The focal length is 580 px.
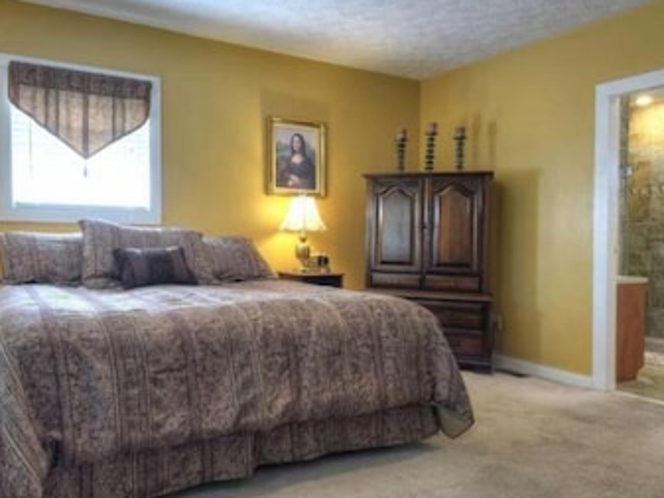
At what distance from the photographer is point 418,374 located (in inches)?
109

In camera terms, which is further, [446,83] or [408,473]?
[446,83]

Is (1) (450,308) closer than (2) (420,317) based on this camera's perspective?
No

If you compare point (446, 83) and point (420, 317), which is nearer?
point (420, 317)

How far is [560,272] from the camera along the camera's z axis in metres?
4.61

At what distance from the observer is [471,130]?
5321 mm

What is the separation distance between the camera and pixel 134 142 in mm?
4212

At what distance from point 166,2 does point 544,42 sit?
287 centimetres

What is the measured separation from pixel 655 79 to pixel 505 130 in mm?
1213

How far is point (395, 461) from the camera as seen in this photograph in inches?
105

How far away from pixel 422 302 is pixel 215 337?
2.72 metres

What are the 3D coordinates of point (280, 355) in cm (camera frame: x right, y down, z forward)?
(-22, 44, 237)

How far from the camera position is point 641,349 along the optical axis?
188 inches

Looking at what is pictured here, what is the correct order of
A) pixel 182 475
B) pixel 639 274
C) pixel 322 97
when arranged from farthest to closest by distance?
pixel 639 274
pixel 322 97
pixel 182 475

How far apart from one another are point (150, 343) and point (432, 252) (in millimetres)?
3094

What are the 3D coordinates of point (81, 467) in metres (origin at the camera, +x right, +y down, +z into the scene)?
(-0.89, 0.78, 1.96)

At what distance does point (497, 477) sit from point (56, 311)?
6.39ft

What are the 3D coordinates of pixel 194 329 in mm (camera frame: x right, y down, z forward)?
(-545, 316, 2211)

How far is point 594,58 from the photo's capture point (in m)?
4.38

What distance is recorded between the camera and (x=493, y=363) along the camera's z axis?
501cm

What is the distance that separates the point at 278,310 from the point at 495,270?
3.07 metres

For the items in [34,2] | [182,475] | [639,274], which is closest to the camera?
[182,475]

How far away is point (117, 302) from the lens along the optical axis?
99.4 inches
